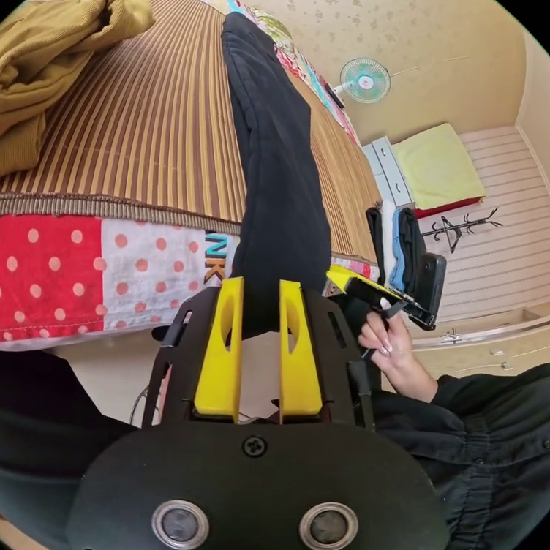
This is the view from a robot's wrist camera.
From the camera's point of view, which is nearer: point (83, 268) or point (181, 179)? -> point (83, 268)
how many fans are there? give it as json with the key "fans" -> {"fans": 1}
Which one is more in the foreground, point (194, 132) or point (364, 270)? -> point (194, 132)
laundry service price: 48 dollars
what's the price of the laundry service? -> 48 dollars
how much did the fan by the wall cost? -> the photo doesn't show what the fan cost, so i can't tell.
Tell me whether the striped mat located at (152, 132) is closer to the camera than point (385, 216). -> Yes
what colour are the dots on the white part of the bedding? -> pinkish coral
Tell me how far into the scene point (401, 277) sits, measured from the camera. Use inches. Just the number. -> 46.1
